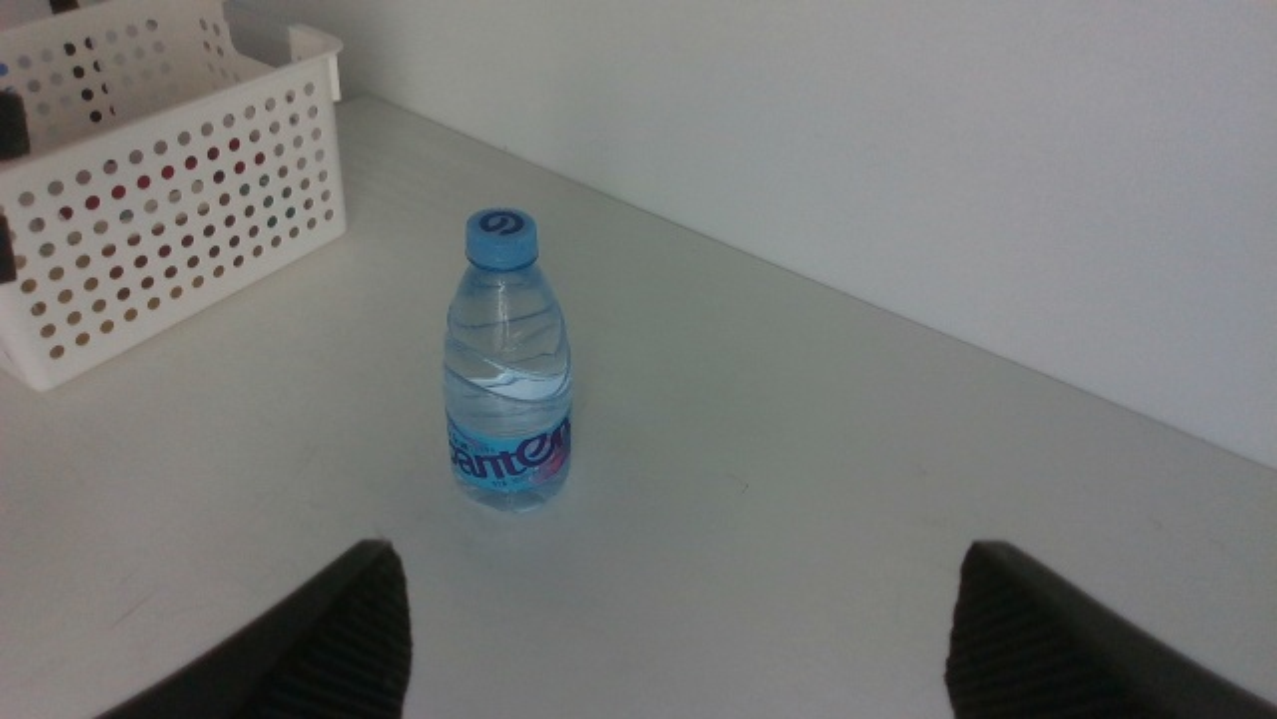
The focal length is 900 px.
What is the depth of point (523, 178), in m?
0.762
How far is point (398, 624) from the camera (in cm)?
11.1
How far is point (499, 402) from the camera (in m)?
0.422
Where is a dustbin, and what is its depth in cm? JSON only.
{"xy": [170, 200], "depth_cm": 53.3}
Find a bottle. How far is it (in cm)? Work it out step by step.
Position in the image: (509, 370)
Opposite edges: (443, 359), (571, 359)
Apparent size = 571 − 443 = 128 px
Physical size ≈ 6.0 cm
Depth = focal length × physical size / apparent size = 900 × 6.0 / 128 = 42.2 cm
